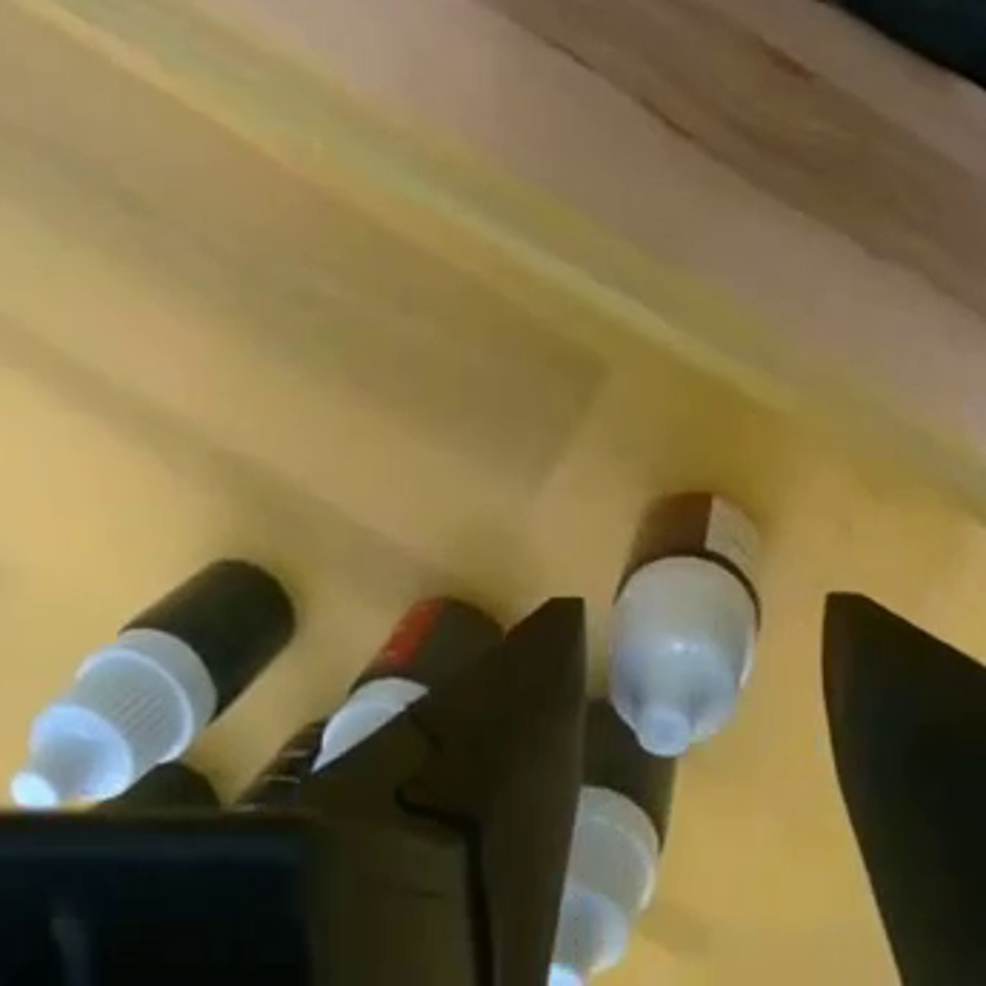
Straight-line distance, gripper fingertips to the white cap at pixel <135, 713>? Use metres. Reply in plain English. The separation between the fingertips and the white cap at pixel <135, 713> measures 0.075 m.
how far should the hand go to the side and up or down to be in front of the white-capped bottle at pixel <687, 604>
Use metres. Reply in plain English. To line the gripper up with the white-capped bottle at pixel <687, 604>, it should move 0.003 m left and 0.003 m up.
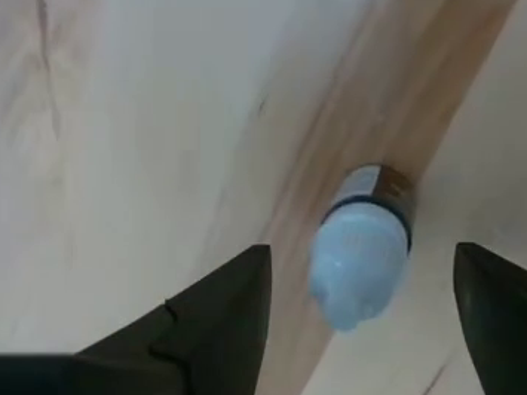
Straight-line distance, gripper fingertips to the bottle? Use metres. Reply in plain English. The separation between the fingertips and the bottle measures 0.030 m.
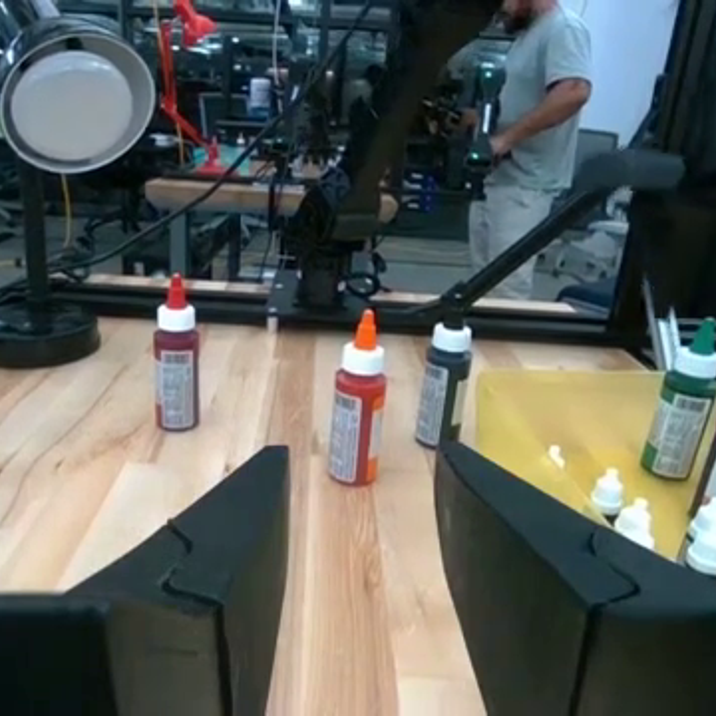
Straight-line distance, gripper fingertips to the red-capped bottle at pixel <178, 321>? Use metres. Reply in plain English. The separation between the fingertips and the red-capped bottle at pixel <178, 321> measures 0.388 m.
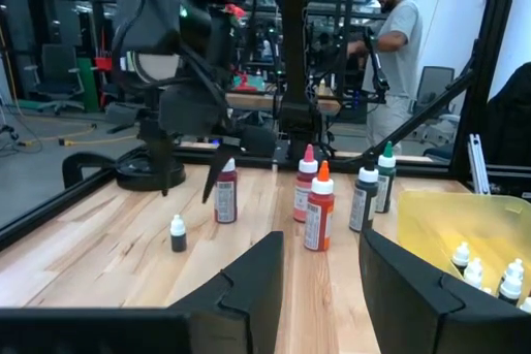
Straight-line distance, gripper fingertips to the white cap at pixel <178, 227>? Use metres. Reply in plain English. The separation between the fingertips and the white cap at pixel <178, 227> measures 0.348 m.
